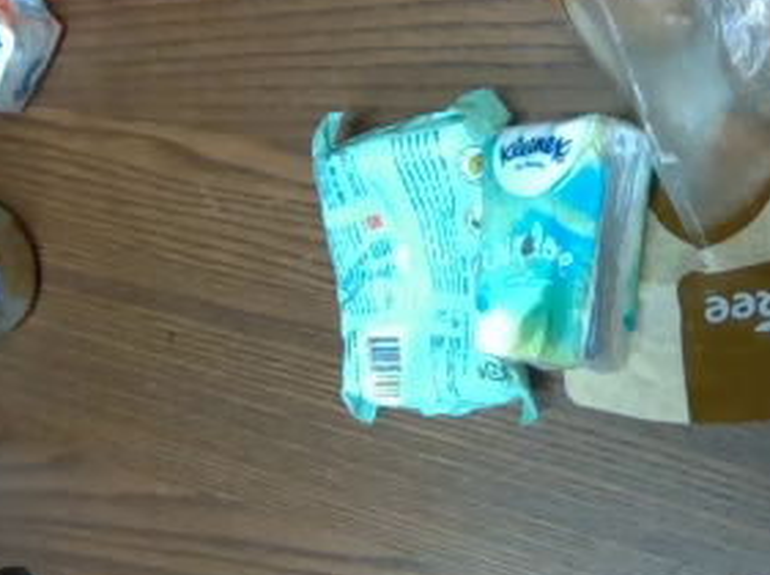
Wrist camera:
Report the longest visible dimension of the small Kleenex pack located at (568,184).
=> 7 centimeters.
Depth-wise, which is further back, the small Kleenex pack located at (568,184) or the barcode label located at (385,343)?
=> The barcode label.
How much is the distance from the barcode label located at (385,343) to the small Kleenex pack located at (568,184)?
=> 11 centimeters.
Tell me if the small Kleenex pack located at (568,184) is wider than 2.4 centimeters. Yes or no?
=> Yes.
